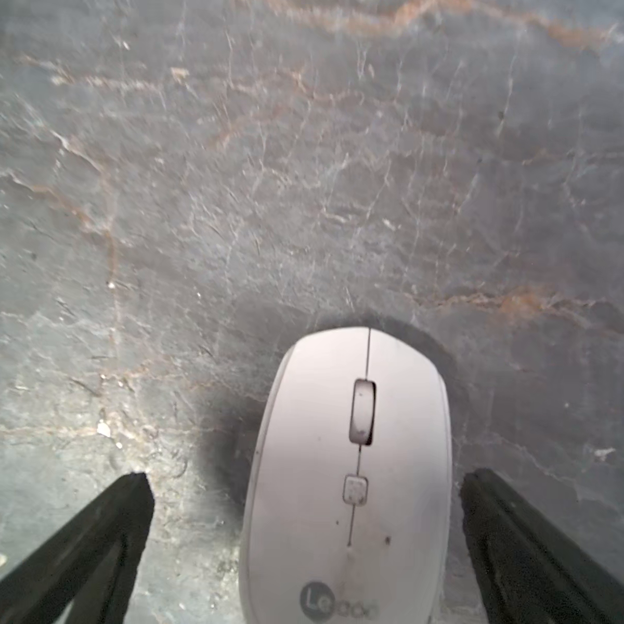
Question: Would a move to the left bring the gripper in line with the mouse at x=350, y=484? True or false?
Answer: False

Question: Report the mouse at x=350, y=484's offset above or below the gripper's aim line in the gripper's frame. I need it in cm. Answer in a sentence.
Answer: In the gripper's frame, the mouse at x=350, y=484 sits relative to its pointing line, up or down, at 0.4 cm up.

